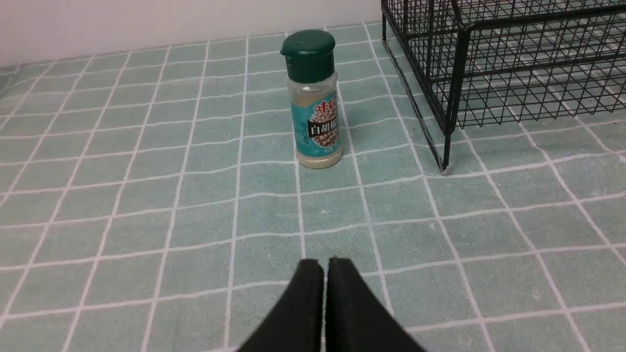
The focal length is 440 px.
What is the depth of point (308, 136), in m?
0.339
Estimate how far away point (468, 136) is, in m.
0.368
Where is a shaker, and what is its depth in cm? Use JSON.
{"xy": [314, 100], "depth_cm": 31.8}
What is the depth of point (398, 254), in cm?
28.3
